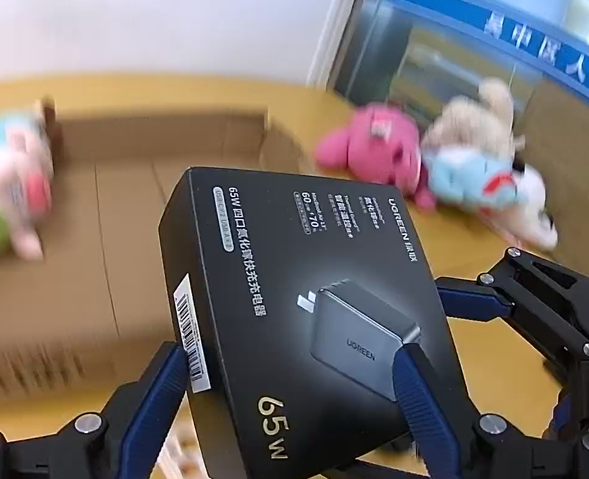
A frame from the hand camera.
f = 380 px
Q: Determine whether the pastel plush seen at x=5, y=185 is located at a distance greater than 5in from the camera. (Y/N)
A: Y.
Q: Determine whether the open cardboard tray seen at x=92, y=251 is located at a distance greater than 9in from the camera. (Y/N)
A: Y.
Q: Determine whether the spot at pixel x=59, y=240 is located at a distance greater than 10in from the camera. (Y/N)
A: Y.
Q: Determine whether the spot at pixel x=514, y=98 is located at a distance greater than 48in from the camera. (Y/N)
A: N.
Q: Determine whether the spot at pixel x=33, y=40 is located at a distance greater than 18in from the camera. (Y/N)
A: Y.
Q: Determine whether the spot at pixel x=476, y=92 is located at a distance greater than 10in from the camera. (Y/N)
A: Y.
